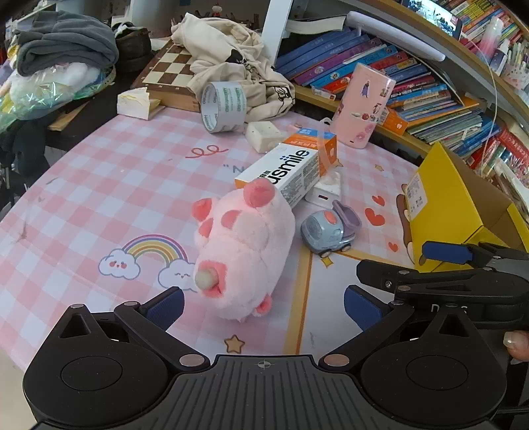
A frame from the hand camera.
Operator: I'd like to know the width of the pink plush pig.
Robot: approximately 69 millimetres
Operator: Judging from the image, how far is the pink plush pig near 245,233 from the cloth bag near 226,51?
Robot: approximately 367 millimetres
